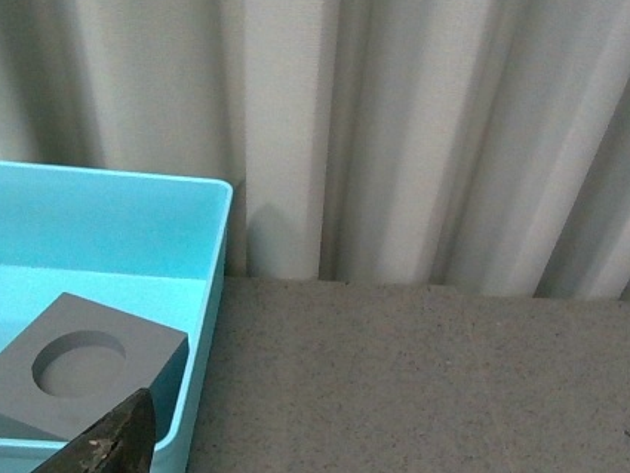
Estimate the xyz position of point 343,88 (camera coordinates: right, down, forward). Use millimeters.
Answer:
(22, -114, 464)

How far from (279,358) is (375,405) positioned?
85 mm

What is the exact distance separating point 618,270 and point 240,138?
37.0 centimetres

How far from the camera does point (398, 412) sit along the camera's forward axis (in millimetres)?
427

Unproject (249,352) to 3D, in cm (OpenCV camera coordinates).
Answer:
(-5.1, 9.2, 46.4)

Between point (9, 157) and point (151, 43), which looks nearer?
point (151, 43)

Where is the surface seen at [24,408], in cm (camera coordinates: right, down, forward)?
(-15.5, 9.2, 31.4)

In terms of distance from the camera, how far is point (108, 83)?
0.442m

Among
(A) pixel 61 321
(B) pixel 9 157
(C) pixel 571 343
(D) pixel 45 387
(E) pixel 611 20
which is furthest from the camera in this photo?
(C) pixel 571 343

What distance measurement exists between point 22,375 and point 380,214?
31.3 centimetres

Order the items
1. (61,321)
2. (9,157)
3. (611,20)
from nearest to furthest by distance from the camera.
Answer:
(61,321), (611,20), (9,157)

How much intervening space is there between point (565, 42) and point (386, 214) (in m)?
0.196

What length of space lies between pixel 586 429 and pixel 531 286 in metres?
0.162

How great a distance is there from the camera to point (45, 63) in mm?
469

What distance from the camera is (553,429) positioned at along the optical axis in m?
0.426

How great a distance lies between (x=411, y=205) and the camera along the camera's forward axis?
506mm

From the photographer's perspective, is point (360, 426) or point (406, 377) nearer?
point (360, 426)

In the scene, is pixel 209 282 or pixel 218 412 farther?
pixel 218 412

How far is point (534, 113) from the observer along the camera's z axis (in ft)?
1.578

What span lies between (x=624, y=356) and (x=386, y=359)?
0.214 meters

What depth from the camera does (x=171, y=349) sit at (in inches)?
13.88

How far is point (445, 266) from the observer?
0.585 metres

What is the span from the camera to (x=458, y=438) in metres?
0.414
